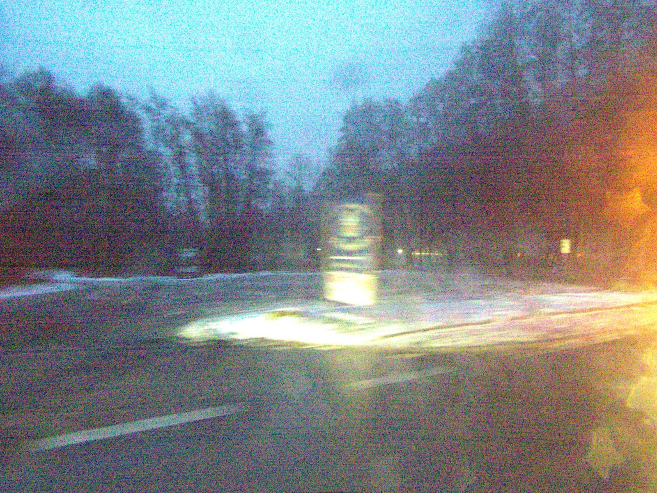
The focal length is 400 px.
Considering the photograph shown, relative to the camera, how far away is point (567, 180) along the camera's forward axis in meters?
26.8

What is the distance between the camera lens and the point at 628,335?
7.55m

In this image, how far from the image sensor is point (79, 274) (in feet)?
94.9

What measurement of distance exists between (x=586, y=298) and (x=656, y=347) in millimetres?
5973

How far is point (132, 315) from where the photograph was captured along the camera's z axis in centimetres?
969

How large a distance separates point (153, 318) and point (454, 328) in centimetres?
666

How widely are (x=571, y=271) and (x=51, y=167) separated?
147 ft

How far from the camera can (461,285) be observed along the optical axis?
17251 millimetres

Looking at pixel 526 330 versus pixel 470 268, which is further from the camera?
pixel 470 268

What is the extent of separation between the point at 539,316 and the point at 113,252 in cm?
3326

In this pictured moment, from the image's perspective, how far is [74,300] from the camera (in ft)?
41.9

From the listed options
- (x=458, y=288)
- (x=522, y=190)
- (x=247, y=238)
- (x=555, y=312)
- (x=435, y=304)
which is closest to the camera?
(x=555, y=312)

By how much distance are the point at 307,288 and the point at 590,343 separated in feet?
35.2

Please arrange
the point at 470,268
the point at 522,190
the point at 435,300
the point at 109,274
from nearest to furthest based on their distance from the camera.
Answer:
1. the point at 435,300
2. the point at 109,274
3. the point at 522,190
4. the point at 470,268

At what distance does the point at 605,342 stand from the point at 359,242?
15.1 ft

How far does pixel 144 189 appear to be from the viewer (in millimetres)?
39077

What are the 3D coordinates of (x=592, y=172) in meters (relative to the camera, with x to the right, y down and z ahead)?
(14.82, -4.01, 22.59)

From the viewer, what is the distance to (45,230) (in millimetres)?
20681

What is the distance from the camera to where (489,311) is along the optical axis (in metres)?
9.14

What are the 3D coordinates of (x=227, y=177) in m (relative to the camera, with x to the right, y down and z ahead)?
(-9.70, -6.41, 39.06)

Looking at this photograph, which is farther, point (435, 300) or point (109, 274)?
point (109, 274)

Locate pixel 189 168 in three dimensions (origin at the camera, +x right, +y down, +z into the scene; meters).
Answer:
(-14.16, -7.62, 41.46)
